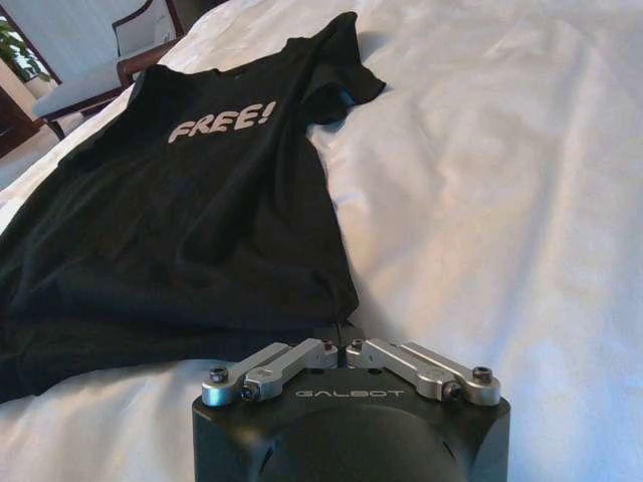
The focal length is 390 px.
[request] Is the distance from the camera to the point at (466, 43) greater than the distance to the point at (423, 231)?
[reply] Yes.
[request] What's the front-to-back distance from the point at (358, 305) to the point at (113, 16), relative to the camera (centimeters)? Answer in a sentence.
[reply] The distance from the camera to the point at (113, 16) exceeds that to the point at (358, 305) by 323.4 cm.
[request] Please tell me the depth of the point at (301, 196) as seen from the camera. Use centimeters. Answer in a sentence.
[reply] Measured from the camera, the point at (301, 196) is 34.7 cm away.
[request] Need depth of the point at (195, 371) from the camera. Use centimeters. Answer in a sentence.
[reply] The distance between the lens and the point at (195, 371) is 24.9 cm.
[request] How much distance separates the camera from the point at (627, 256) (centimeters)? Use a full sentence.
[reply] The camera's distance to the point at (627, 256) comes out to 21.0 cm.
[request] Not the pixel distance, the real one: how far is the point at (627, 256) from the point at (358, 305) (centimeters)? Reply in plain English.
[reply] Straight-line distance, the point at (627, 256) to the point at (358, 305): 14.8 cm.
